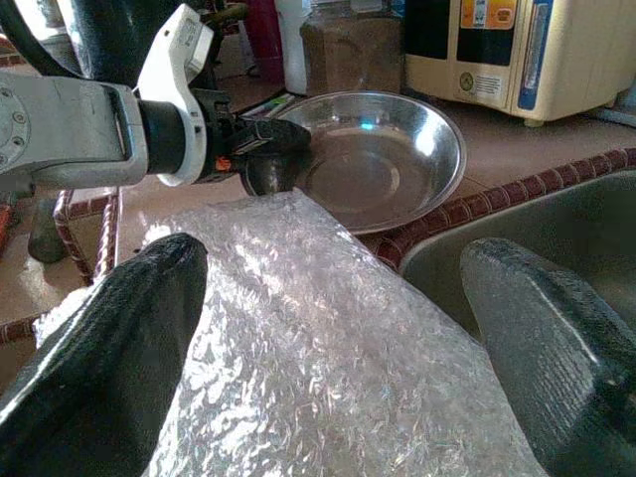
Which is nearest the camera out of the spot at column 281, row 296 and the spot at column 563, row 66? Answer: The spot at column 281, row 296
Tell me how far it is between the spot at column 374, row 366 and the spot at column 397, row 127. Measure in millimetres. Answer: Approx. 252 mm
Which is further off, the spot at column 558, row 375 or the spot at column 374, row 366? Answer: The spot at column 374, row 366
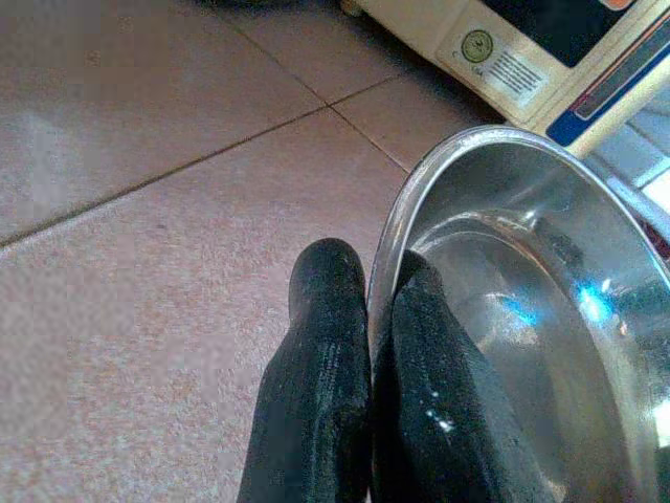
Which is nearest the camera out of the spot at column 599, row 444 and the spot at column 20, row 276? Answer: The spot at column 20, row 276
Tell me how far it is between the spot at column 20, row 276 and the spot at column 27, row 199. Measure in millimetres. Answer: Approx. 27 mm
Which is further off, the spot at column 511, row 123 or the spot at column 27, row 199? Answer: The spot at column 511, row 123
